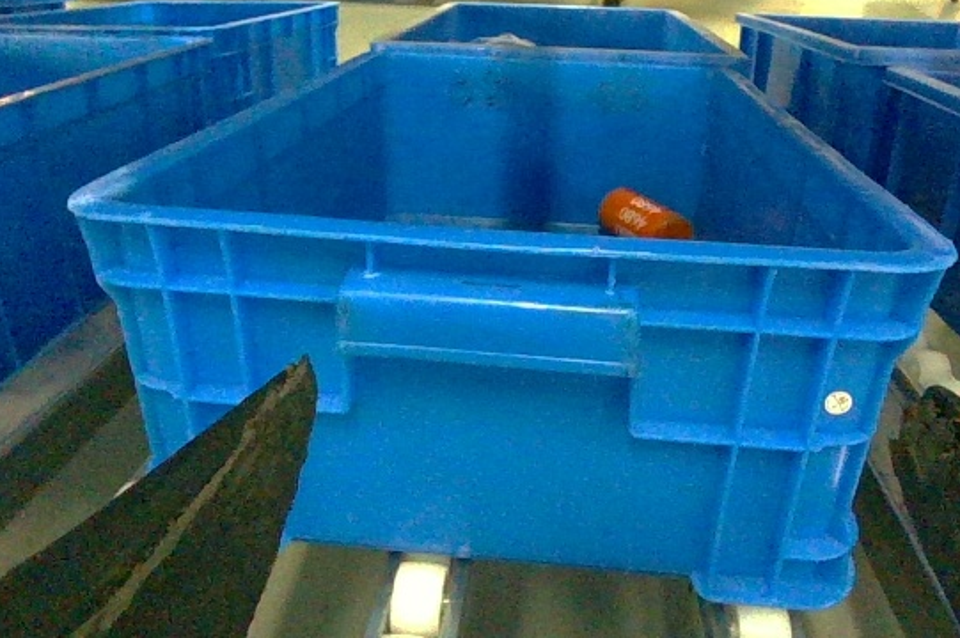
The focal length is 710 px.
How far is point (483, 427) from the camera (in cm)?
27.7
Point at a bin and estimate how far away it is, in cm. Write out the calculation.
Location: (474, 268)
Edge pixels: (81, 225), (917, 336)
Span in the image = √((917 − 81)² + (336 − 225)²) = 843 px
True span ≈ 30.1 cm
Distance = focal length × true span ÷ span in the image = 710 × 30.1 ÷ 843 = 25.4 cm
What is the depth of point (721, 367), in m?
0.257
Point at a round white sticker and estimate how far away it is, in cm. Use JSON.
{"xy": [834, 401], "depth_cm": 26.4}
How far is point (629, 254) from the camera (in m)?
0.235
